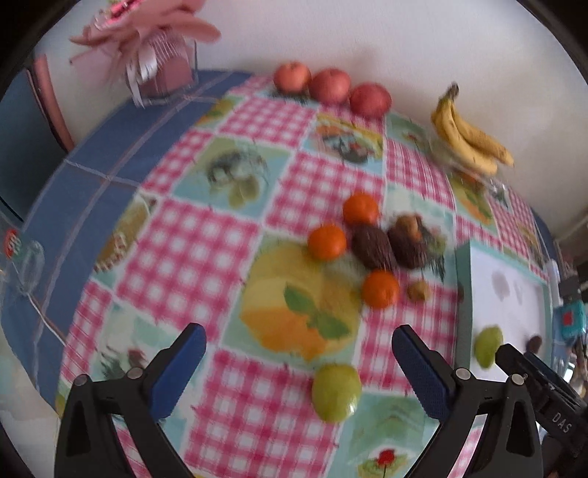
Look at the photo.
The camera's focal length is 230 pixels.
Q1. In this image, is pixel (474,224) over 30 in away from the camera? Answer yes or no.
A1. No

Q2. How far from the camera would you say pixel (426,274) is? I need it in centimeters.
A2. Approx. 23.0 cm

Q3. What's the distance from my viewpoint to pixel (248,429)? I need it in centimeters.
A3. Approx. 14.6 cm

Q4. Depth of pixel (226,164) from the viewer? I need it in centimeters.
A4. Approx. 25.1 cm

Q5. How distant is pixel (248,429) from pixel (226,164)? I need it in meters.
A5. Approx. 0.284 m

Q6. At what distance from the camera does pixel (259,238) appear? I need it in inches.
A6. Approx. 8.6 in

